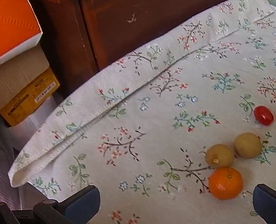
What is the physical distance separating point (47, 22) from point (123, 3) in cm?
13.8

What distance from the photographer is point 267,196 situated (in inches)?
4.14

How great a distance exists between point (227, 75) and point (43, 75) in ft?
1.07

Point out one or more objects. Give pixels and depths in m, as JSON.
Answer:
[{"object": "dark wooden cabinet", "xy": [145, 4], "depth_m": 0.317}]

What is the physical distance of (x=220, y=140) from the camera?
0.26 meters

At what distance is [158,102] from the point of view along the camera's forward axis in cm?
31.2

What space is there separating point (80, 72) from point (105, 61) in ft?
0.21

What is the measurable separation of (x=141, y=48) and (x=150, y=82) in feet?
0.17

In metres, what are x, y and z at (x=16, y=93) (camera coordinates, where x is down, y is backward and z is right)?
(-0.035, -0.373, -0.215)

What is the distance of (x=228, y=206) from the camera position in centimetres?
20.8

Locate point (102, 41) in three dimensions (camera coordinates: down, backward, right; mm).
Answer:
(-95, -307, -50)

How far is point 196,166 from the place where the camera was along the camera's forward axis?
0.24 metres

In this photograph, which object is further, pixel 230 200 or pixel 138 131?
pixel 138 131

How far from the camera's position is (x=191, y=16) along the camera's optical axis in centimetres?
40.1

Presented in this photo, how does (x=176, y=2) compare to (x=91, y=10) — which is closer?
(x=91, y=10)

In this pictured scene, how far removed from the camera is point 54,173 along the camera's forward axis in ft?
0.94

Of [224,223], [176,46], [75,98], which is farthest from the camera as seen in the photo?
[176,46]

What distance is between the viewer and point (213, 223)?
0.20m
